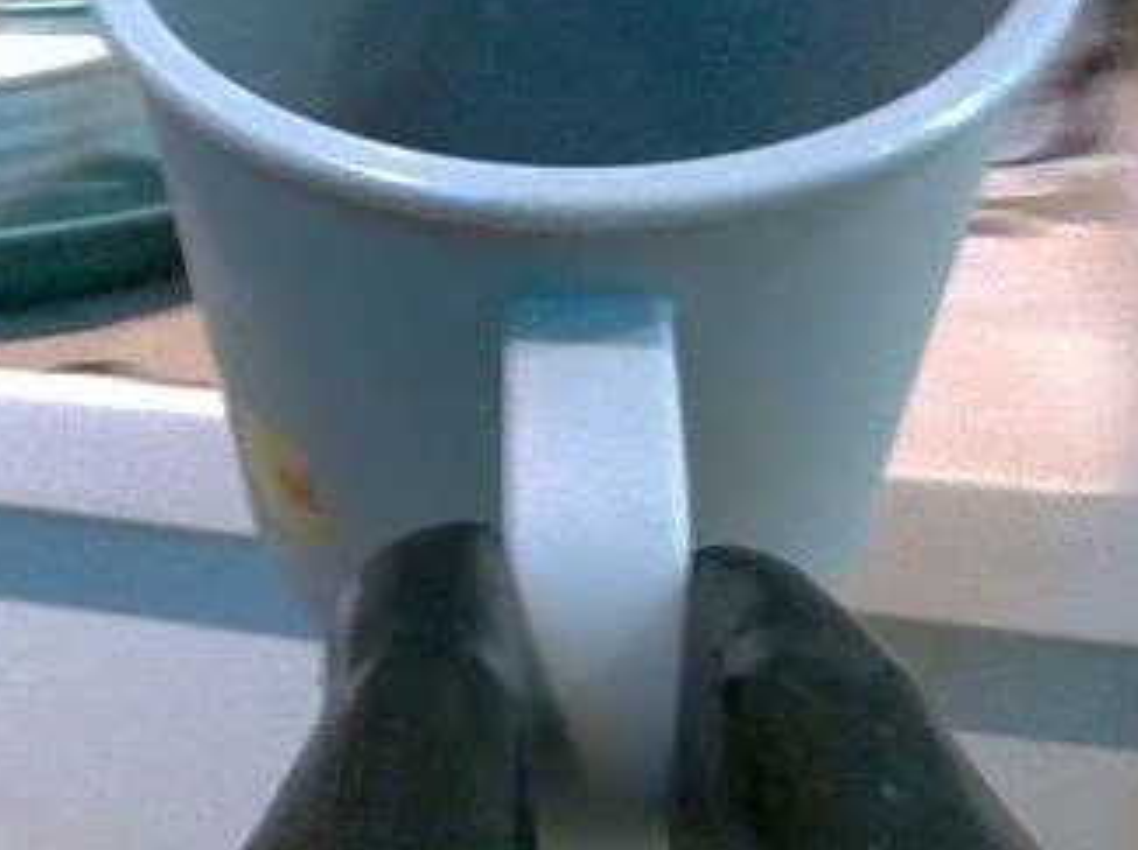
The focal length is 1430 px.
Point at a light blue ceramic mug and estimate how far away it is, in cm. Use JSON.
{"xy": [583, 29], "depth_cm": 15.9}
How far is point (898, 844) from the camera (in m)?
0.06
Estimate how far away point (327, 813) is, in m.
0.07
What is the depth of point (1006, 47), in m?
0.10
